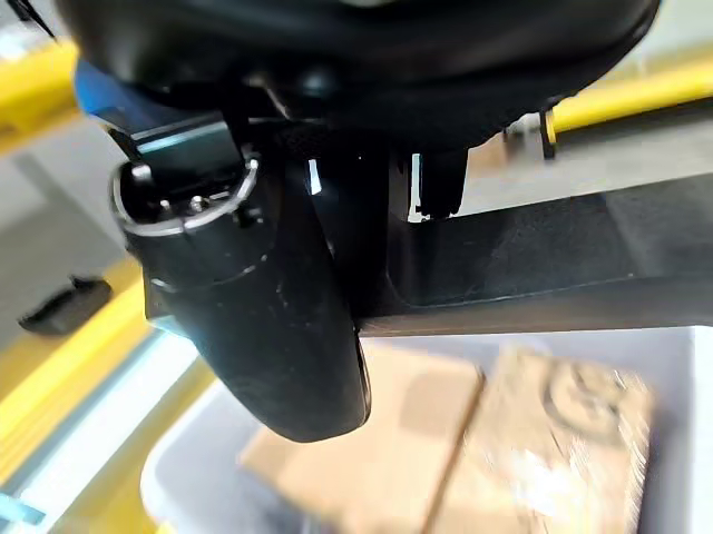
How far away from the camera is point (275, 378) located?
0.068 m

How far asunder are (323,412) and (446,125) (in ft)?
0.211

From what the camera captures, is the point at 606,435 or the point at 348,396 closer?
the point at 348,396

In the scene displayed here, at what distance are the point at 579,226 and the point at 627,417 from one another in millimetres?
339

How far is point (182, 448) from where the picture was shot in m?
0.419

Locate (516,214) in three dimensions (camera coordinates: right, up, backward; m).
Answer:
(0.033, 0.013, -0.070)

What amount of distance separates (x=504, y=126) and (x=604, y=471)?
339mm

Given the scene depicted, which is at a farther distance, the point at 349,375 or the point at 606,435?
the point at 606,435

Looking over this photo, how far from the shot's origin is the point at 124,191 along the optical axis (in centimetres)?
5.3

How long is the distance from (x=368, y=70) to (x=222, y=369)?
58 mm

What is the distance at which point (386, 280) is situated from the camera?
0.070 m

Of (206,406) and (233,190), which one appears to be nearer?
(233,190)

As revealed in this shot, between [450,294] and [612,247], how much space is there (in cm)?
2.9

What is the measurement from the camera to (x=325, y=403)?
7.4 centimetres

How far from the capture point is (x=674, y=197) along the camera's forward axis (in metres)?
0.060

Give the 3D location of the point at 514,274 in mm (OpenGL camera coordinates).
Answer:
(30, 0, -64)

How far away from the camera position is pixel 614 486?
268 millimetres

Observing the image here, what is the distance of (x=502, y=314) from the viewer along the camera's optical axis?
0.214 ft

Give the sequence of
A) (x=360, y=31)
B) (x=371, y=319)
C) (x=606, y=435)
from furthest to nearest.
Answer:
(x=606, y=435), (x=371, y=319), (x=360, y=31)

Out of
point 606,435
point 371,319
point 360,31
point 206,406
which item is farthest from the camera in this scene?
point 206,406

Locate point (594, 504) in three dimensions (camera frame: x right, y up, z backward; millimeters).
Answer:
(191, -184, -267)

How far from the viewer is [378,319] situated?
0.070m
